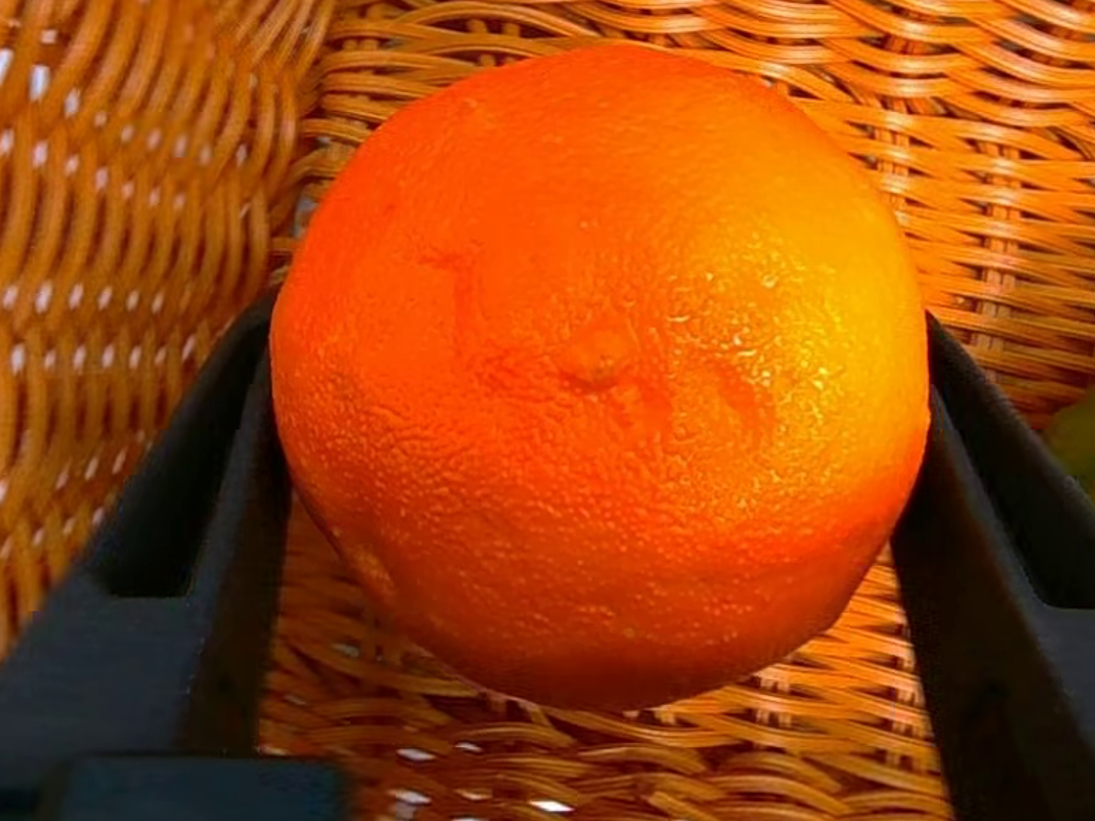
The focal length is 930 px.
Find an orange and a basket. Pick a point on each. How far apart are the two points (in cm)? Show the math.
Orange: at (603, 338), depth ≈ 8.2 cm
Basket: at (41, 50), depth ≈ 10.8 cm
Offset in the image plane ≈ 7.2 cm
Depth offset = 10.8 - 8.2 = 2.6 cm
Straight-line distance = √(offset in the image plane² + depth offset²) = √(7.2² + 2.6²) = 7.7 cm
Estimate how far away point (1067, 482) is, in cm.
9.6
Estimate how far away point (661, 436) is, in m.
0.082
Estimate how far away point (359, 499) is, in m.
0.092
